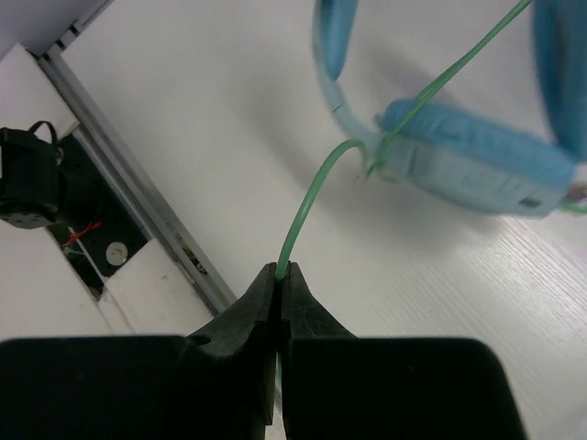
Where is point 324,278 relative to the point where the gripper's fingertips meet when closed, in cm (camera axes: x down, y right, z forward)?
(4.0, 3.6, 23.6)

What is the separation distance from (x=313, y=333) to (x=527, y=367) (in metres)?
0.34

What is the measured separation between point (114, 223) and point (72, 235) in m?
0.06

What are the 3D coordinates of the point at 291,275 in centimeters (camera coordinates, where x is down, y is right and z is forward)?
(1.8, -0.1, 12.3)

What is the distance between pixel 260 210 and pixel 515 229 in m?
0.26

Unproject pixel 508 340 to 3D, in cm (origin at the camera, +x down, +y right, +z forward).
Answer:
(11.0, 19.9, 33.6)

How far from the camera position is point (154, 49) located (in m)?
0.48

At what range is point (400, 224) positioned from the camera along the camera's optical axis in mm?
373

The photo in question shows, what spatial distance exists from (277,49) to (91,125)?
271 millimetres

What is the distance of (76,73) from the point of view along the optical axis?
504 mm

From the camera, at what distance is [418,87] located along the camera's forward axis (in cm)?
38.6

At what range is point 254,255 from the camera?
407mm

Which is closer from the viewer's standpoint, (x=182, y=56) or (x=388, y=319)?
(x=388, y=319)

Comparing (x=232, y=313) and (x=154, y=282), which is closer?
(x=232, y=313)

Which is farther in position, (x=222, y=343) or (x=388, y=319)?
(x=388, y=319)

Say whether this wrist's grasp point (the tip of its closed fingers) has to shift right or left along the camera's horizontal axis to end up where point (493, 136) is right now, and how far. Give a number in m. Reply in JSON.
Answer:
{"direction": "right", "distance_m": 0.116}

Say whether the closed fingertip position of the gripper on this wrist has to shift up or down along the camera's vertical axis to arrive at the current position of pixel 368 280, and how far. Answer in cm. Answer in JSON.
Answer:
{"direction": "down", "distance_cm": 4.0}

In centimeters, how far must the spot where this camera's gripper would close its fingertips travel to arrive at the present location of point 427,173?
12.3

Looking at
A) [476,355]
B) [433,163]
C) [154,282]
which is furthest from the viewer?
[154,282]

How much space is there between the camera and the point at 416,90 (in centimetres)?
38.6

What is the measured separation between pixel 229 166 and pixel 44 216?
0.664 feet

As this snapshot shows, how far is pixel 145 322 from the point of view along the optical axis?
0.43 metres

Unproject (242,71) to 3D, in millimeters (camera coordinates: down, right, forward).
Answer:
(-184, -64, 440)

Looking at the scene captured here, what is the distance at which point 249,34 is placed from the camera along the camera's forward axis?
445 millimetres

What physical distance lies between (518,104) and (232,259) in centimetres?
34.1

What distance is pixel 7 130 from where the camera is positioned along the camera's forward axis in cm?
33.1

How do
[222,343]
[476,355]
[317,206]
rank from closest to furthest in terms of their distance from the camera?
[476,355] → [222,343] → [317,206]
